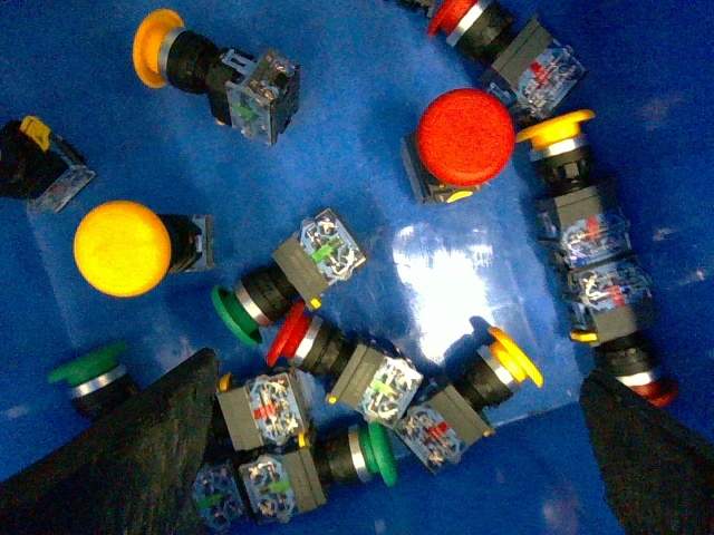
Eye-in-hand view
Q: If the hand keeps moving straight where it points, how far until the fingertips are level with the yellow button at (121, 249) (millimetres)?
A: Still 78 millimetres.
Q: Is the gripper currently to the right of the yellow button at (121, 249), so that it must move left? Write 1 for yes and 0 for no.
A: 1
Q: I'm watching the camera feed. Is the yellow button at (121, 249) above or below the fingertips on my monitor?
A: The yellow button at (121, 249) appears above the fingertips in the photo.
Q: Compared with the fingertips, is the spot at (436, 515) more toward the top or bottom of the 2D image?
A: The spot at (436, 515) is closer to the bottom edge than the fingertips.
